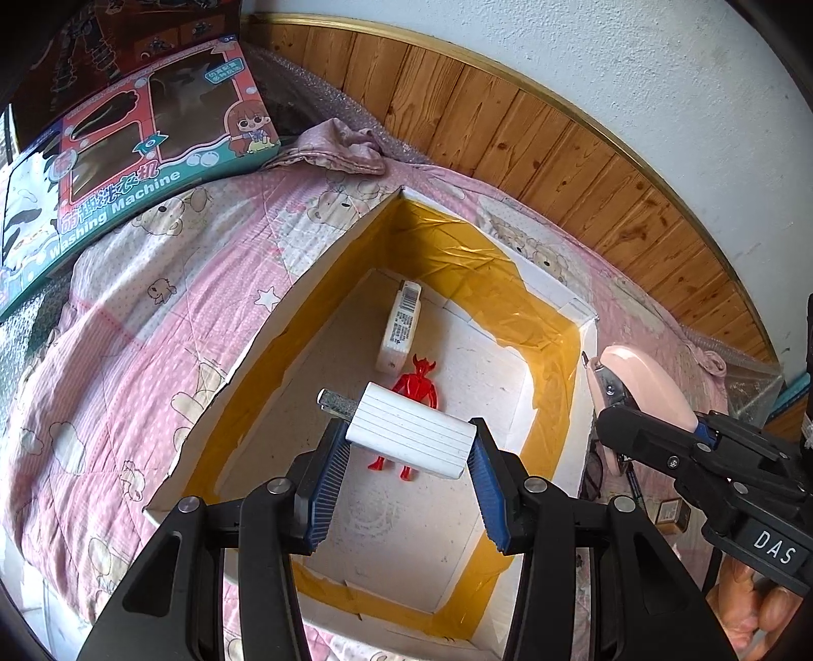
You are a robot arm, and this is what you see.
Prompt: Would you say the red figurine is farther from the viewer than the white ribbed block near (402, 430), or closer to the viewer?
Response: Farther.

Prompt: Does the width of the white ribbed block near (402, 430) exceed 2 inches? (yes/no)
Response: No.

